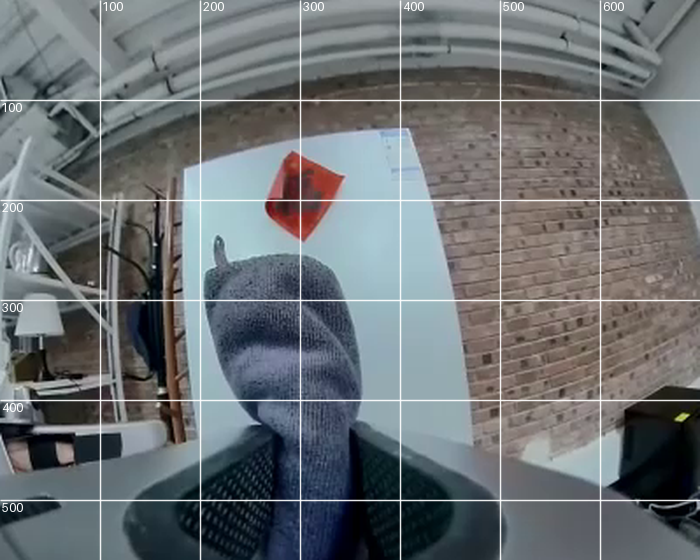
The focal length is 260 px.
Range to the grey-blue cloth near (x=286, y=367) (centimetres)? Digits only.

9.6

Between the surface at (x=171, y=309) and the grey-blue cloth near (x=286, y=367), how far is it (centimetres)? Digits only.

79.1

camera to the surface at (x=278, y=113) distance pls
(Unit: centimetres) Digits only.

129.2

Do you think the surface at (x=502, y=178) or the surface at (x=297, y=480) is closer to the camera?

surface at (x=297, y=480)

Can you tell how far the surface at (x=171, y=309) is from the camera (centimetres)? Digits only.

69.4

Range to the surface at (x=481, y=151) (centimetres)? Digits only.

123.5

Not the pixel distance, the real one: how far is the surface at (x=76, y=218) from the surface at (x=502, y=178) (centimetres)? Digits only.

219.0

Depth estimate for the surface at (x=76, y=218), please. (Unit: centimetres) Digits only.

96.2

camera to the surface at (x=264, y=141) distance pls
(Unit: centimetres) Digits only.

125.3

